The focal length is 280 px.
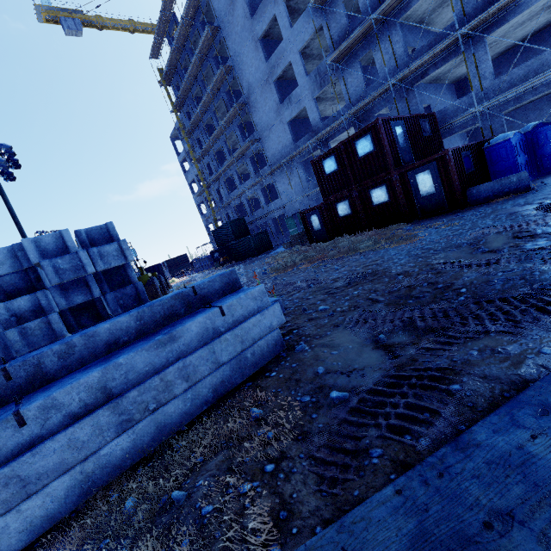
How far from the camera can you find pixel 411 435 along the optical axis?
223 cm

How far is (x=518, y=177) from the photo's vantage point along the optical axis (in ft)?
34.3

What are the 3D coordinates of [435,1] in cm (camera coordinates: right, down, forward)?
(1038, -1782, 1791)

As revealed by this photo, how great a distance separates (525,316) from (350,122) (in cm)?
2362

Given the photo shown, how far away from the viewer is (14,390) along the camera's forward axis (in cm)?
302

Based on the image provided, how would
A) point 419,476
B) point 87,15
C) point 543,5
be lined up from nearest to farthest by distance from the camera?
1. point 419,476
2. point 543,5
3. point 87,15

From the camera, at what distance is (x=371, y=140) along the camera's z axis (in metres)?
13.7

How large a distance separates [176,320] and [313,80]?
26.6m

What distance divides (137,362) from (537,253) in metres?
6.46

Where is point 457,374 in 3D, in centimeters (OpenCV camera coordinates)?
(175, 95, 265)

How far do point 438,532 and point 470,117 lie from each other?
71.2 feet

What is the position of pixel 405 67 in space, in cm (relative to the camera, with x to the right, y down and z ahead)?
(861, -1382, 1831)

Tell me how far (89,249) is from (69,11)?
67.1 meters

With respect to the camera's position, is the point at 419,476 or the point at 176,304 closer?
the point at 419,476

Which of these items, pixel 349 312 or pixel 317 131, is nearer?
pixel 349 312

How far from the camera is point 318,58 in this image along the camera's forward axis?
2708 cm

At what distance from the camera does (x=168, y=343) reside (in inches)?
138

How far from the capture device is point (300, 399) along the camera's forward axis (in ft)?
10.4

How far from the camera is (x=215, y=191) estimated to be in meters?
43.8

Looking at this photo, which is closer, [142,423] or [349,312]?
[142,423]

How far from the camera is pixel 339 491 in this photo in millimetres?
1977

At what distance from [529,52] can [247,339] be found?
94.5 ft

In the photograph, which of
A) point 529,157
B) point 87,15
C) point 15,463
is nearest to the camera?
point 15,463
